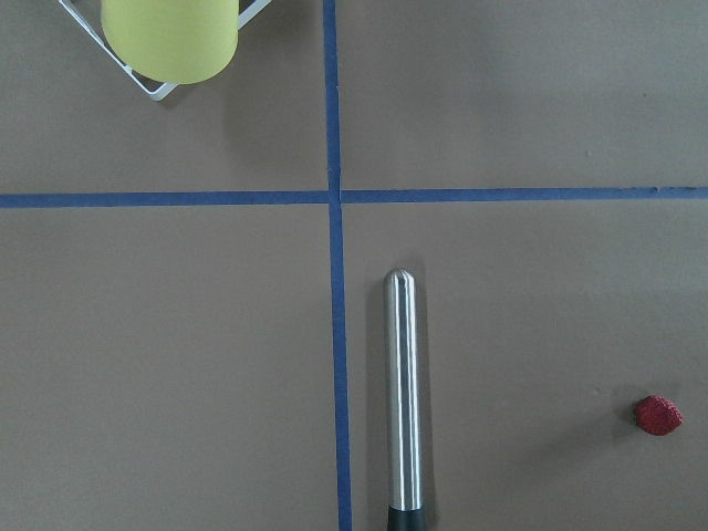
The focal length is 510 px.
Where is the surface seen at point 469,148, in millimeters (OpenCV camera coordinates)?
(90, -94, 404)

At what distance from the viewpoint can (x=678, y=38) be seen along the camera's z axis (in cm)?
42.7

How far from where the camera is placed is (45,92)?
0.368 meters

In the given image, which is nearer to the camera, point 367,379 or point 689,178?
point 367,379

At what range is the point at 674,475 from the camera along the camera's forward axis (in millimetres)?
417

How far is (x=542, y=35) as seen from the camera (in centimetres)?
41.3

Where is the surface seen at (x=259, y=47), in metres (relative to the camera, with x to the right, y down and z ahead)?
(-0.072, -0.167, 0.387)

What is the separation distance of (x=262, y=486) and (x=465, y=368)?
0.576ft

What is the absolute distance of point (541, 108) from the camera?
16.21 inches

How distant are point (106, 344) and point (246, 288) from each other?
0.106 meters

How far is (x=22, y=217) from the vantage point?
36.4cm

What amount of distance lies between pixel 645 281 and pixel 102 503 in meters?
0.449

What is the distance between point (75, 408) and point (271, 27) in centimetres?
31.4

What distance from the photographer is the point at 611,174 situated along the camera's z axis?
41.7 centimetres

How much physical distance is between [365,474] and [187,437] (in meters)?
0.134

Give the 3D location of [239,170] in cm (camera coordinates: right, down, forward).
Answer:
(-8.6, -7.3, 38.3)

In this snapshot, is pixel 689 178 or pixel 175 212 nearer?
pixel 175 212

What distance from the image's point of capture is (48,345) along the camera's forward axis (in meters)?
0.364

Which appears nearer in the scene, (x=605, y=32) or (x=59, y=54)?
(x=59, y=54)

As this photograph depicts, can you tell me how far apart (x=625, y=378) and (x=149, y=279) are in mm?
378

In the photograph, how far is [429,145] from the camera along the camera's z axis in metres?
0.400
